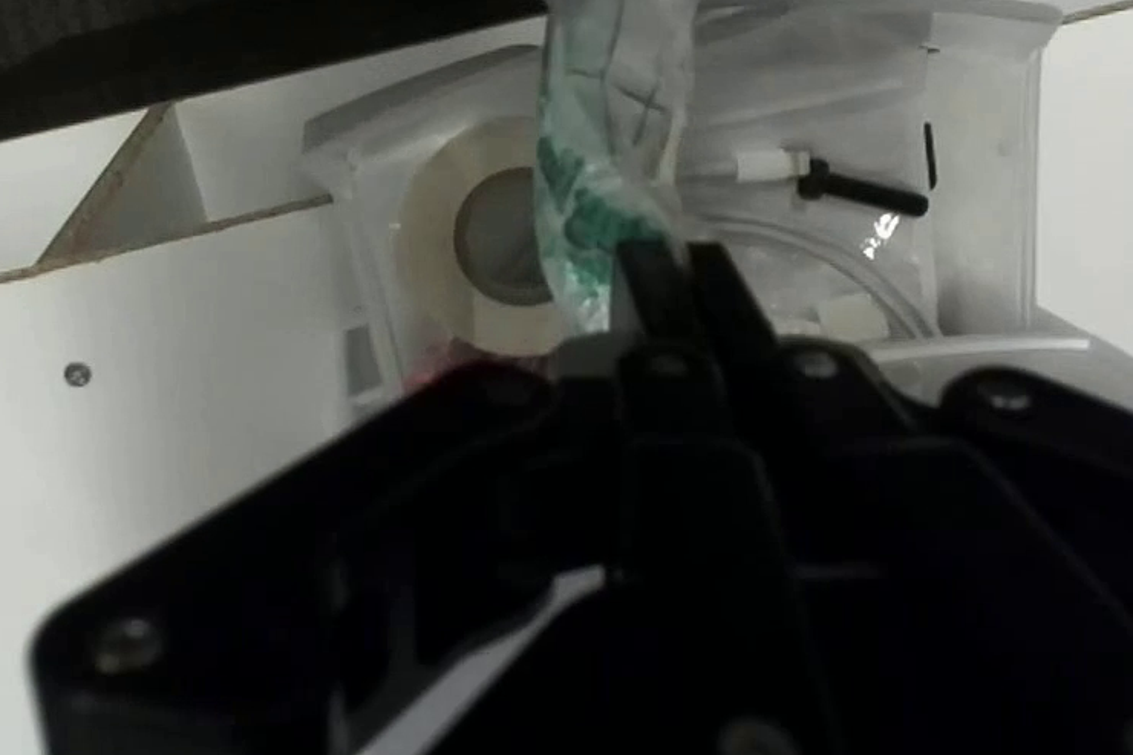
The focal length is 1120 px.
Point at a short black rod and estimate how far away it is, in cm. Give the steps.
Position in the image: (868, 190)
Opposite edges: (798, 176), (928, 199)
Size in the image = √((928 − 798)² + (199 − 176)²) = 132 px
Physical size ≈ 3.3 cm
Depth = focal length × physical size / size in the image = 1120 × 3.3 / 132 = 28.0 cm
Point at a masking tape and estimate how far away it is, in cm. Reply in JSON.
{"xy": [435, 235], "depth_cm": 25.2}
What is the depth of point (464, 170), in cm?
25.0
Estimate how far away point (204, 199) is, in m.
0.63
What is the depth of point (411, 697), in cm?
10.8
